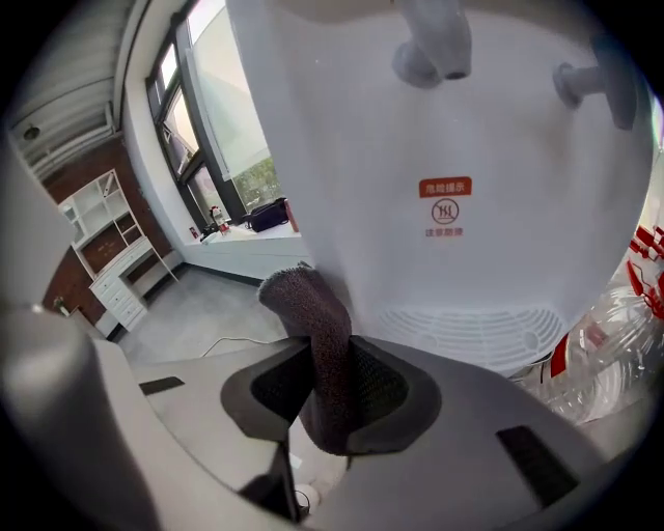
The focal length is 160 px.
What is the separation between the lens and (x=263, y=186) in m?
1.023

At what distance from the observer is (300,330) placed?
3.75 inches

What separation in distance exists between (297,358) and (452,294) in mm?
143

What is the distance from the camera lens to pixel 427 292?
135mm

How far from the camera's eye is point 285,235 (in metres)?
0.649

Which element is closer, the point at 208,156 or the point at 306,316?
the point at 306,316

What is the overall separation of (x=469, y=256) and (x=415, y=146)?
0.092 metres

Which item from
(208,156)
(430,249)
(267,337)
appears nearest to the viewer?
(430,249)

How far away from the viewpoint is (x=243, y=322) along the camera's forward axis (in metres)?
0.827

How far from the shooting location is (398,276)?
13.5 centimetres

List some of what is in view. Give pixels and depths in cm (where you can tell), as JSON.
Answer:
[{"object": "water dispenser", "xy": [468, 144]}, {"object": "dark cloth", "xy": [310, 333], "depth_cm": 9.3}, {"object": "slotted drip tray", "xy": [462, 333]}]

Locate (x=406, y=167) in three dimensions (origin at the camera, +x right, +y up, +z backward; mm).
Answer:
(46, 59, -85)

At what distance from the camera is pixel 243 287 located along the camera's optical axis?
3.580 feet

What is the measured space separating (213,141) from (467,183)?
150.3cm

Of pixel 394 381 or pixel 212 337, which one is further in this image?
pixel 212 337

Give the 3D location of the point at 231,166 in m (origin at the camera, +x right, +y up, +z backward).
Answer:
(-0.757, 0.711, -0.953)

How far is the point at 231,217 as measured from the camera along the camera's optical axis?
113.4 cm

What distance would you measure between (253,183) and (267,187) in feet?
0.443
